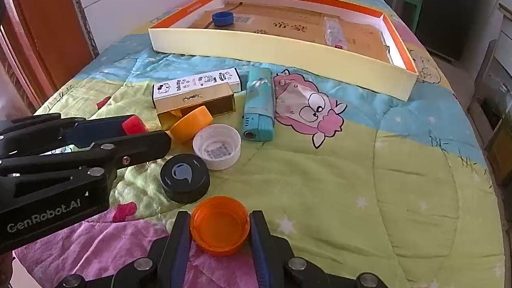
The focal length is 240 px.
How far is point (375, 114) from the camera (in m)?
0.18
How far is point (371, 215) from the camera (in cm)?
12.2
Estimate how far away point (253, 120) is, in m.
0.17
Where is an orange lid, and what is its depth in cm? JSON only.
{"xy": [220, 224], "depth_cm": 12.0}
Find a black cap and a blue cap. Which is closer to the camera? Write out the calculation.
Black cap: pixel (185, 179), depth ≈ 13.8 cm
Blue cap: pixel (224, 18), depth ≈ 29.2 cm
Compare the depths: 13.8 < 29.2
Answer: black cap
